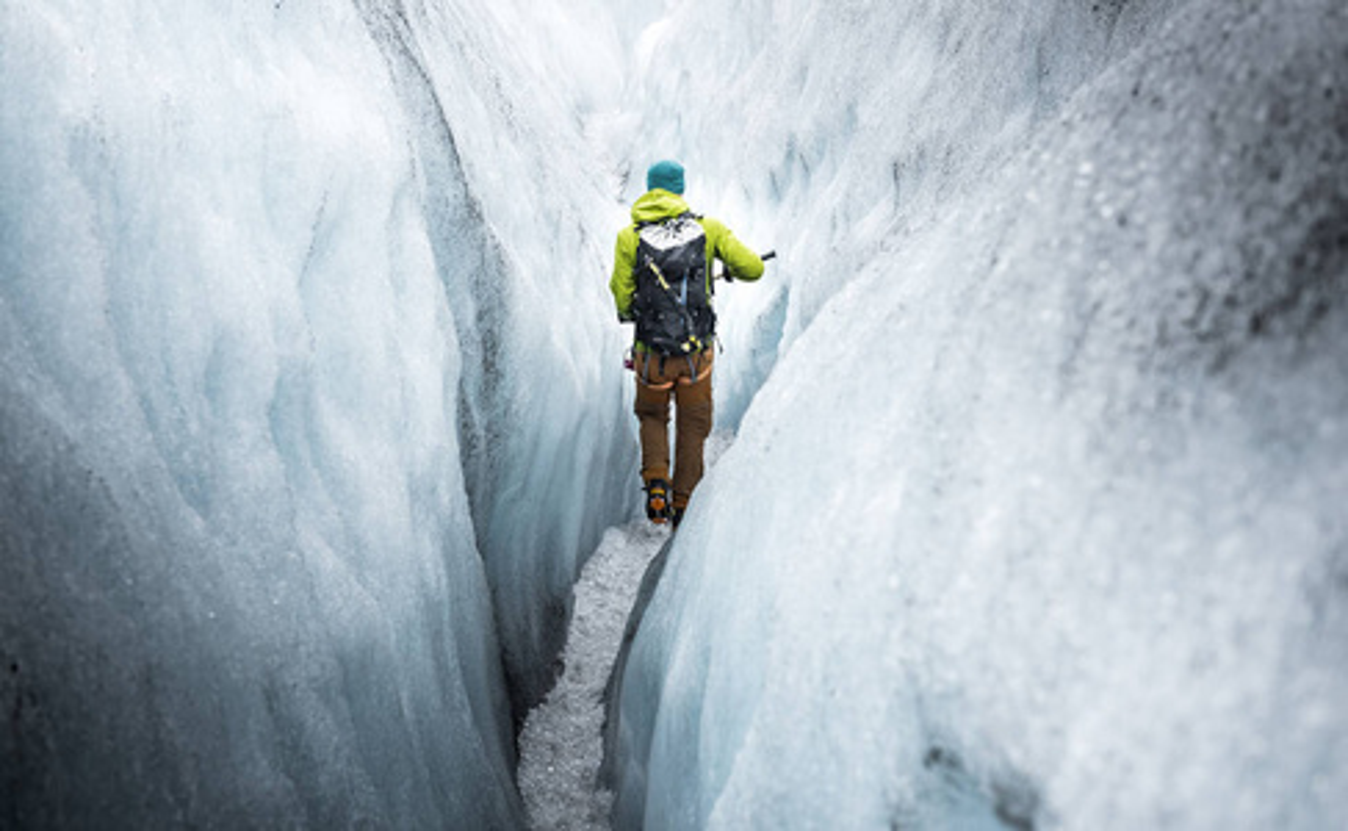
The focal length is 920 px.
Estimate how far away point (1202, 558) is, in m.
1.733
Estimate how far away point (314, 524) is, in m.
2.738
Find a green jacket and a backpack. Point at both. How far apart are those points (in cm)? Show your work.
Green jacket: at (712, 247), depth ≈ 450.2 cm
Backpack: at (674, 286), depth ≈ 444.8 cm
Offset in the image plane ≈ 27.2 cm
Depth offset = 450.2 - 444.8 = 5.4 cm
Total distance = √(offset in the image plane² + depth offset²) = √(27.2² + 5.4²) = 27.7 cm
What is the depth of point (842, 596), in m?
2.232
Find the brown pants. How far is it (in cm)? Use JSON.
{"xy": [687, 416], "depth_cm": 478.7}
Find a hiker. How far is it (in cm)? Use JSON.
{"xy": [674, 328], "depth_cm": 451.3}
